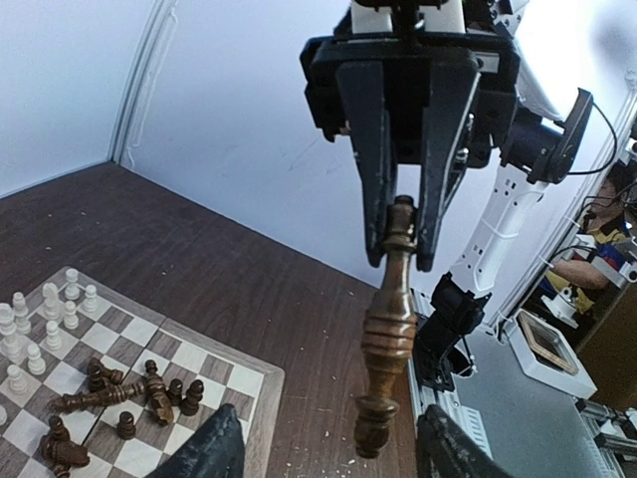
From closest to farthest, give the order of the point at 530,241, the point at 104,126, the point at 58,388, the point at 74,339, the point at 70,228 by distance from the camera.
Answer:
1. the point at 58,388
2. the point at 74,339
3. the point at 70,228
4. the point at 104,126
5. the point at 530,241

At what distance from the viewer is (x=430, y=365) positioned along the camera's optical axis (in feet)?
1.634

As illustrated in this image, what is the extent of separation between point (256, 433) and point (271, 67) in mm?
628

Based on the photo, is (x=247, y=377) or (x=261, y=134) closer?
(x=247, y=377)

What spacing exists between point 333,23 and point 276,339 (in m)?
0.580

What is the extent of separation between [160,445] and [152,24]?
77.0cm

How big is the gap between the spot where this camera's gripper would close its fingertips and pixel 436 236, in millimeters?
68

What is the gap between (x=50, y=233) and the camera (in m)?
0.363

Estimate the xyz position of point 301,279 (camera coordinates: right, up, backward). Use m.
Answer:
(-0.047, -0.054, -0.583)

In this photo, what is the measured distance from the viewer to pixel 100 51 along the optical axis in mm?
460

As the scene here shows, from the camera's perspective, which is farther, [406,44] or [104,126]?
[104,126]

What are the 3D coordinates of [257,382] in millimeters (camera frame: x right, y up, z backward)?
(-72, -136, -318)

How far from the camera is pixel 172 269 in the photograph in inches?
17.49

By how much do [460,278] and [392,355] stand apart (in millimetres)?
419

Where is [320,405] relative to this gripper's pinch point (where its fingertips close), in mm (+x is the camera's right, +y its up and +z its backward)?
(-9, -127, -264)

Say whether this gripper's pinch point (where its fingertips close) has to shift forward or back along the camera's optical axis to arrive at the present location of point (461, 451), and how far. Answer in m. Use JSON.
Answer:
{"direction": "back", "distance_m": 0.029}

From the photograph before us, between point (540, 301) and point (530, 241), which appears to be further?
point (540, 301)

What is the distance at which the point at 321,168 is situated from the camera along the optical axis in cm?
67.0

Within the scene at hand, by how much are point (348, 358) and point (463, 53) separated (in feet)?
1.356

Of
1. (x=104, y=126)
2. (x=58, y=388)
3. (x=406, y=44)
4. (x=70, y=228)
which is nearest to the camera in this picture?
(x=406, y=44)

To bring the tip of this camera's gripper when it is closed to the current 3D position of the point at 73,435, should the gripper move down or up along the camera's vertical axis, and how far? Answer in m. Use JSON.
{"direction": "down", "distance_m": 0.088}

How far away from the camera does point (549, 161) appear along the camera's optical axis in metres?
0.335

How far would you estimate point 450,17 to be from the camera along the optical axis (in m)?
0.116

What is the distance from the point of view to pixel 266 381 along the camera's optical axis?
324 millimetres

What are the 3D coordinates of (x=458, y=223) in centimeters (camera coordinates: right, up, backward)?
(28.7, 5.5, -69.9)

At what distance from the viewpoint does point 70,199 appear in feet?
1.471

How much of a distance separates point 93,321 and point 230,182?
47.4cm
